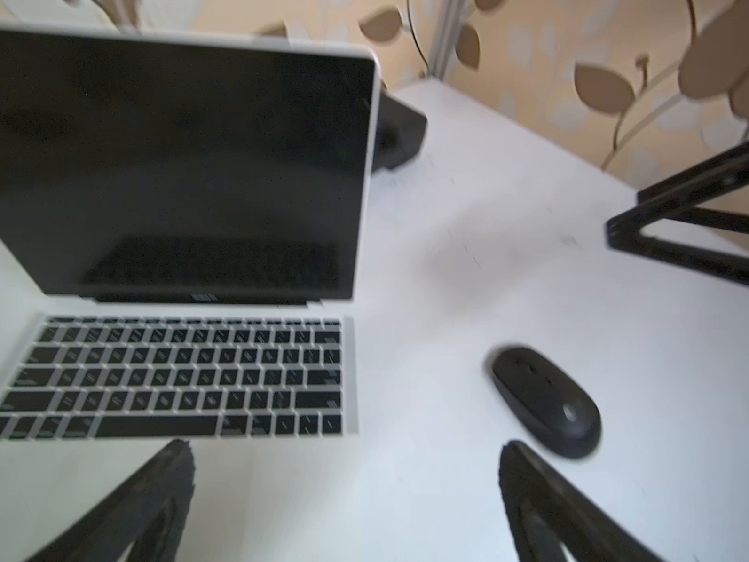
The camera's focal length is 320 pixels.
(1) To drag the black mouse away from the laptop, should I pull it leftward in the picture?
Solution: no
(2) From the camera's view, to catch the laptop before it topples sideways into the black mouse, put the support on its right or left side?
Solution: right
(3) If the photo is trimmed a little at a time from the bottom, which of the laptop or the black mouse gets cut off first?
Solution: the black mouse
